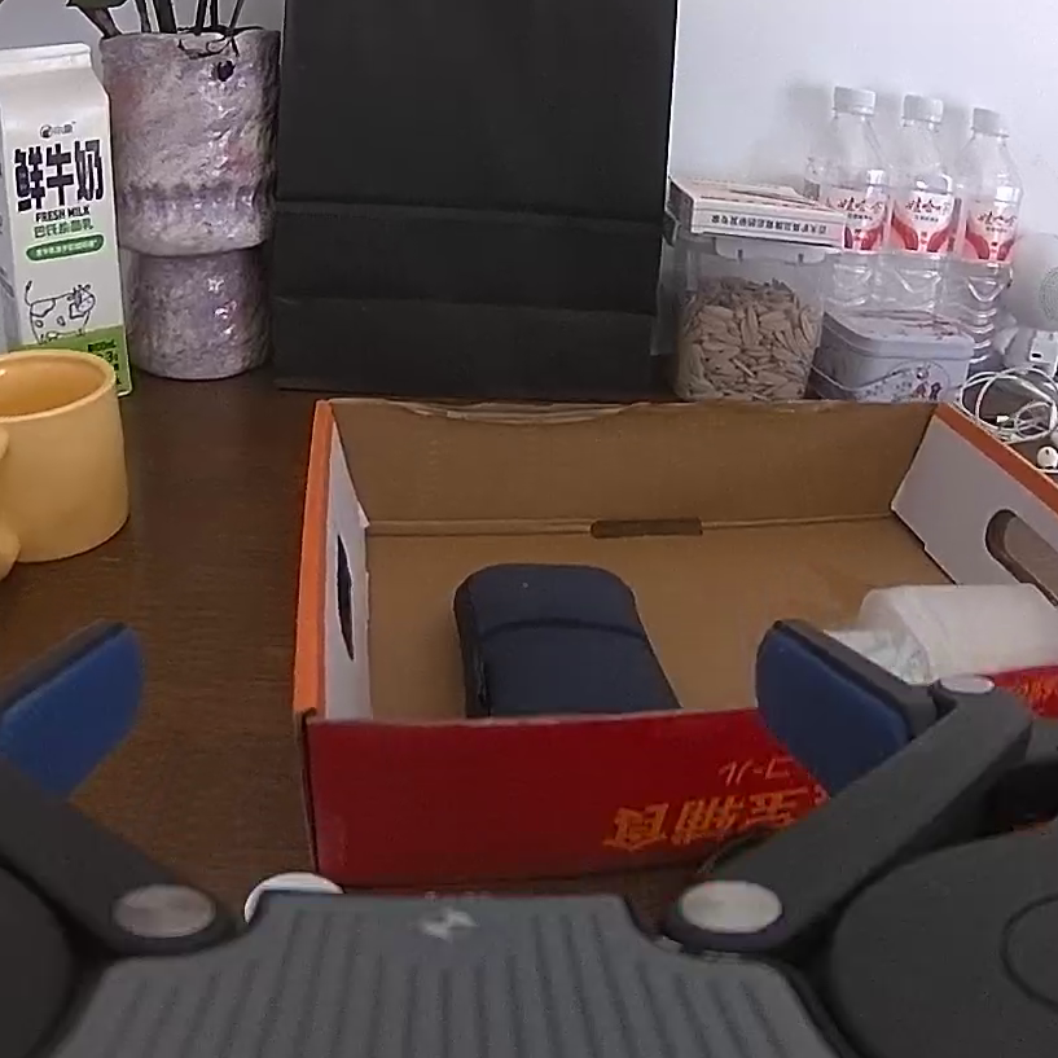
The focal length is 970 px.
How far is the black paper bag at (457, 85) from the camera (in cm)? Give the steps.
Actual size ≈ 24.6 cm
Edge pixels: (283, 75), (670, 98)
Size in pixels = √((670 − 283)² + (98 − 75)²) = 388 px
Distance = focal length × actual size ÷ size in pixels = 970 × 24.6 ÷ 388 = 61.5 cm
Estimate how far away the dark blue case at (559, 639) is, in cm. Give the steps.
Actual size ≈ 6.9 cm
Edge pixels: (458, 642), (648, 637)
Size in pixels = √((648 − 458)² + (642 − 637)²) = 190 px
Distance = focal length × actual size ÷ size in pixels = 970 × 6.9 ÷ 190 = 35.2 cm
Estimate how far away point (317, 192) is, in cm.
61.5
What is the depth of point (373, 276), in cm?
63.1
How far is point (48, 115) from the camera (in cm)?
54.0
